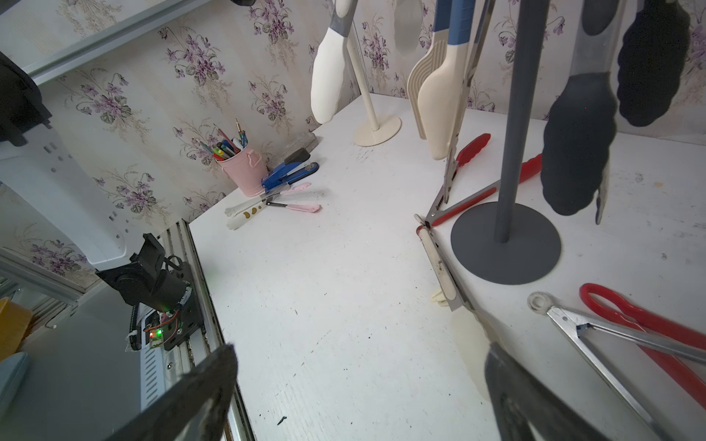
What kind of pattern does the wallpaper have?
It has sprigs of purple flowers on a pale background.
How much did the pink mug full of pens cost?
I can't tell what the pink mug cost from a photo.
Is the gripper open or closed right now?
It's open.
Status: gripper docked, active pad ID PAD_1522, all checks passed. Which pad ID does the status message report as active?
PAD_1522
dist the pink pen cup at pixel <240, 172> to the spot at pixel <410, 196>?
approximately 43.2 centimeters
